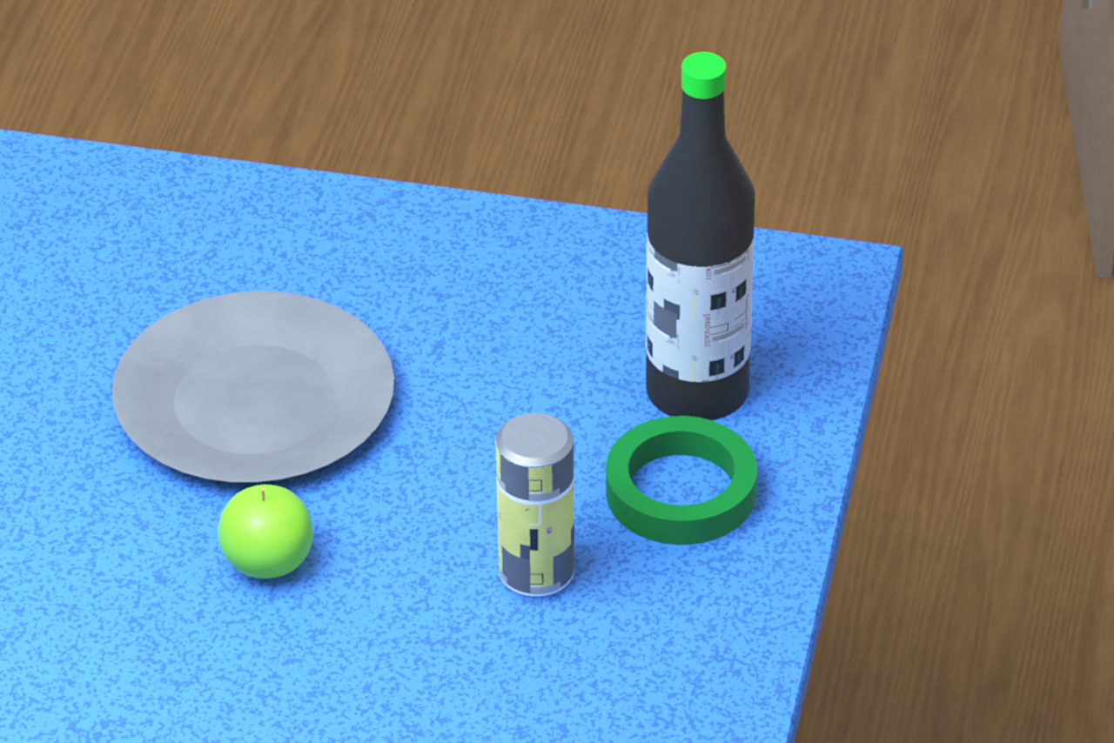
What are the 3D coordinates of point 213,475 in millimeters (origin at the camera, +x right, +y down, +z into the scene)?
(-245, 74, 3174)

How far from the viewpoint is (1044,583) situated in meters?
3.98

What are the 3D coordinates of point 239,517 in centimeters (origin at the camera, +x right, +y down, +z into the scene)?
(-22.0, 10.1, 308.7)

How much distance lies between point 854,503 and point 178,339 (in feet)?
3.14

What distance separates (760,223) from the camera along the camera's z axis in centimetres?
434.8

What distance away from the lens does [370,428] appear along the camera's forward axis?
3208 millimetres

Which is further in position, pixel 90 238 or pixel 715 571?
pixel 90 238

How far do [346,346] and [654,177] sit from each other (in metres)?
0.29

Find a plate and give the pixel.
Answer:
(252, 386)

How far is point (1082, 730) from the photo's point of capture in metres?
3.85

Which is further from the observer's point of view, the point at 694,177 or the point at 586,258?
the point at 586,258

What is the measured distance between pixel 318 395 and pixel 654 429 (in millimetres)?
253

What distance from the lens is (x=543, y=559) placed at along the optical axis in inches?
121.14

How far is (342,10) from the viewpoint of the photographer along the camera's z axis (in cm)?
460.0

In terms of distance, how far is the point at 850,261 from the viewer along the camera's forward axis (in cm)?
336.6

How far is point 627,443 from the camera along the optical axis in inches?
125.44

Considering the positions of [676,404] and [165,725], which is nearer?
[165,725]

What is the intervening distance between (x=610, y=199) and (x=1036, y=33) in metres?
0.51
